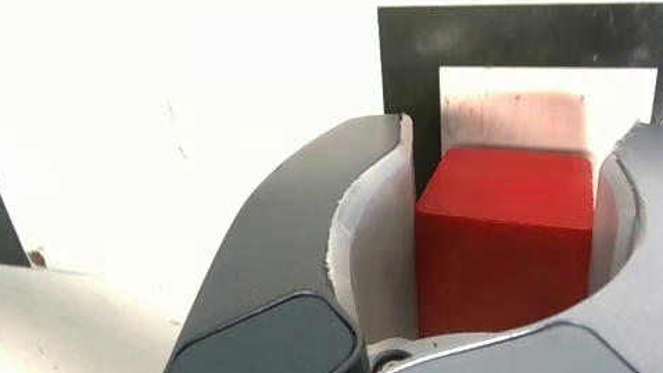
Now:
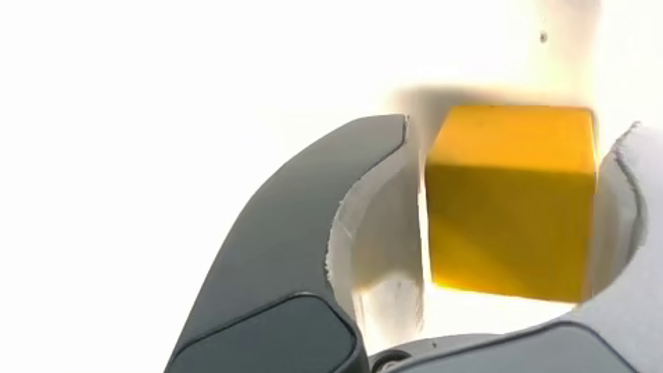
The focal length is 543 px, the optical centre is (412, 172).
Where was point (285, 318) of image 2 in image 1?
on the gripper
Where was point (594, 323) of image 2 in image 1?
on the gripper
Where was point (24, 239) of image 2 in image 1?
out of view
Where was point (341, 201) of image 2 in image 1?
moved
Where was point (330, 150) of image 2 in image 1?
moved
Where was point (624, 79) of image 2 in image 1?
out of view
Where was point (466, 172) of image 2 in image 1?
moved
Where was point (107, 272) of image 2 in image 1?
out of view
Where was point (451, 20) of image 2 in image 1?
out of view
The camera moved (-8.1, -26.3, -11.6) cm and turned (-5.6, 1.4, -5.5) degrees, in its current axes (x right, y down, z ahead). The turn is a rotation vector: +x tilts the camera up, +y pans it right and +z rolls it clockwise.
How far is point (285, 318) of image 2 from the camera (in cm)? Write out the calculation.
In image 1: it moves with the camera, so can't triangulate
Depth ≈ 7.1 cm
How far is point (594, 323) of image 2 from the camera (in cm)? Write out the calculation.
In image 1: it moves with the camera, so can't triangulate
Depth ≈ 6.2 cm
